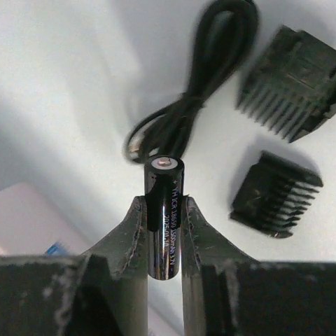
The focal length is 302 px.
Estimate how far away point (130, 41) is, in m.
0.186
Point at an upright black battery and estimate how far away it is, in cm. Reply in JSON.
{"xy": [165, 180], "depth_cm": 12.1}
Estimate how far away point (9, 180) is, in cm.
23.9
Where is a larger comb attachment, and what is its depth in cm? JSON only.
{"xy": [299, 80], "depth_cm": 15.8}
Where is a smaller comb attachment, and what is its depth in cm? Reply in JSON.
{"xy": [276, 194], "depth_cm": 18.4}
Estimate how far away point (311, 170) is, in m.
0.184
